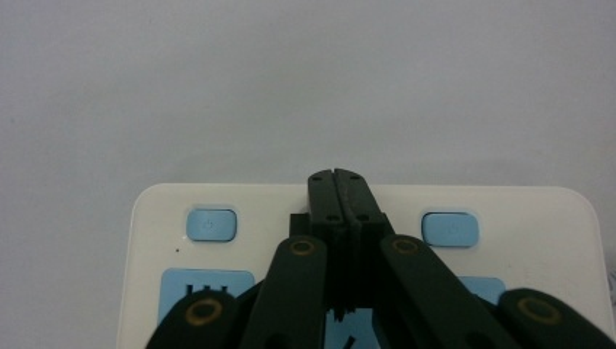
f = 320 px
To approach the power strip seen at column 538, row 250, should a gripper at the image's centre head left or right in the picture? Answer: right
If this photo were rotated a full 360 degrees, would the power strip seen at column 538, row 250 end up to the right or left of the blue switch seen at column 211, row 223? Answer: right
